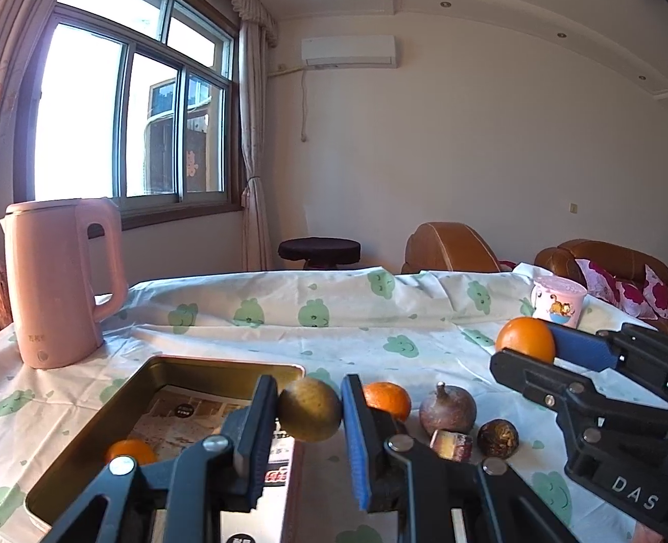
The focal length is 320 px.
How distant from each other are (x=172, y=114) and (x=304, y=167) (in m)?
1.22

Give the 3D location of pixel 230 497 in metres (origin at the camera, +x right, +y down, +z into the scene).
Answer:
(-0.025, 0.055, 0.059)

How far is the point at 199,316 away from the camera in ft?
1.32

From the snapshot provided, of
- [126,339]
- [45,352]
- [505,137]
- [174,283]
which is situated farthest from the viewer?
[505,137]

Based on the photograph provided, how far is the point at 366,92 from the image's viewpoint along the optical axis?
2.33 m

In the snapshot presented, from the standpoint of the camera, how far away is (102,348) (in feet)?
1.10

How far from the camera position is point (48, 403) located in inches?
7.88

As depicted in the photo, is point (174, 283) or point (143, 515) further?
point (174, 283)

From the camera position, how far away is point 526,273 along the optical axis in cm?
57.5

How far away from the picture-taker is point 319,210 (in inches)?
103.12

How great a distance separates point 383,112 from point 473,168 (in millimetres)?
868

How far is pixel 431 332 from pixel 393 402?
0.23 m

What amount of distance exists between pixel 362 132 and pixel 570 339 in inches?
101.80

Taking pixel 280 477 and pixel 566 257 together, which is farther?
pixel 566 257

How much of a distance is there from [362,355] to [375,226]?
228.8cm

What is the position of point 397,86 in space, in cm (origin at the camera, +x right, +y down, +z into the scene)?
(55.9, -157.6, 227.5)

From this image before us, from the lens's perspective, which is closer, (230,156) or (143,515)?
(143,515)

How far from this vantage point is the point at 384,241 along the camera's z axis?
2595mm

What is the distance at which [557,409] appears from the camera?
0.308ft

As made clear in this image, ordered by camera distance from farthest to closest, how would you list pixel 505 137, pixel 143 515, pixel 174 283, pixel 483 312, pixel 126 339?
pixel 505 137
pixel 483 312
pixel 174 283
pixel 126 339
pixel 143 515

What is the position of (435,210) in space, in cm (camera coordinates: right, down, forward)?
(84.5, -51.4, 246.9)

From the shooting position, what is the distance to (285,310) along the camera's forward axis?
0.44 m

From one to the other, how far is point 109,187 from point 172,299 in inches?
46.92
